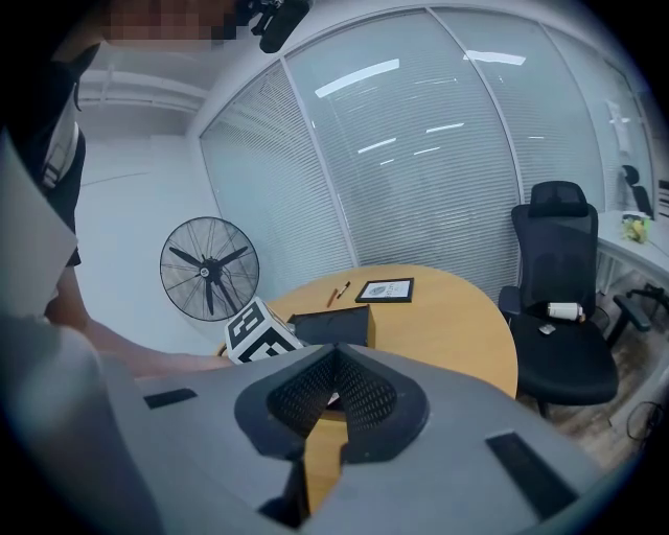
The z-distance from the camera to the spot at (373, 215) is 0.875 metres.
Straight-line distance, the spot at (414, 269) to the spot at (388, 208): 0.379 metres.
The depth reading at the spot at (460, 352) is 0.250 metres.
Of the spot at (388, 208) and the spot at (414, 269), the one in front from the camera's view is the spot at (414, 269).
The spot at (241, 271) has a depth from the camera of 1.099 metres.
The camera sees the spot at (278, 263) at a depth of 1.210 metres.
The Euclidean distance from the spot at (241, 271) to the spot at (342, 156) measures 1.049 metres.
